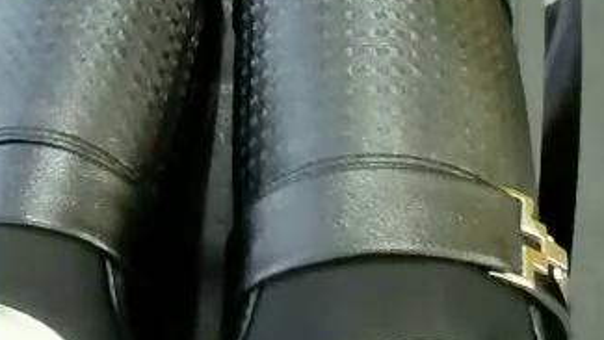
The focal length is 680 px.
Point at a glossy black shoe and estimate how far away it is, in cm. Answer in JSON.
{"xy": [383, 170], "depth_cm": 13.9}
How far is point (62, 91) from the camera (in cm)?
15.7
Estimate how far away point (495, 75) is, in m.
0.158
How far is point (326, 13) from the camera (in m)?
0.158
